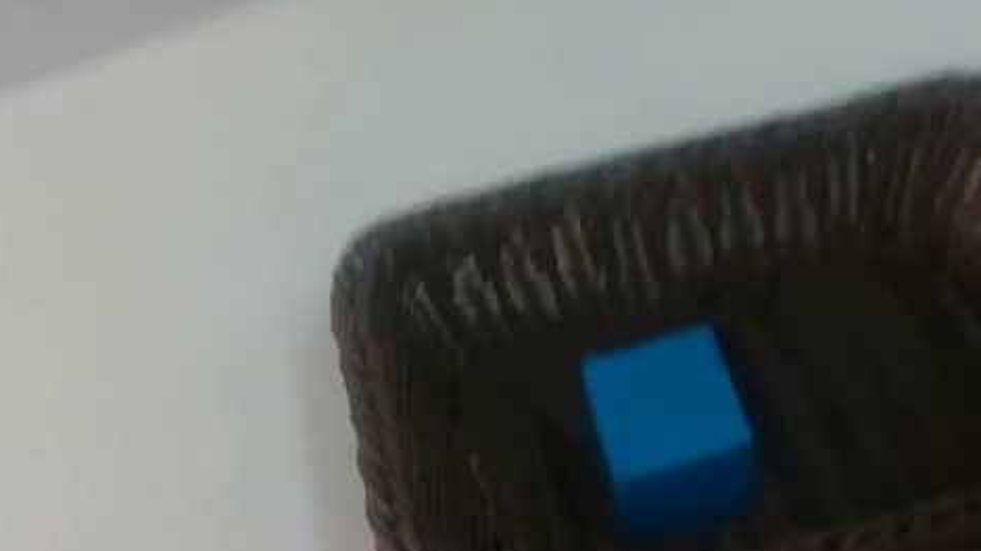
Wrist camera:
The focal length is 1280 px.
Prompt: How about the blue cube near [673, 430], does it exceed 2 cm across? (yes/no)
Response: Yes.

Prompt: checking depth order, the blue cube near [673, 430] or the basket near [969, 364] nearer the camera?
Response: The blue cube.

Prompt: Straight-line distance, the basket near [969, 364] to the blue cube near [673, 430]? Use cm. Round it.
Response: 14 cm.

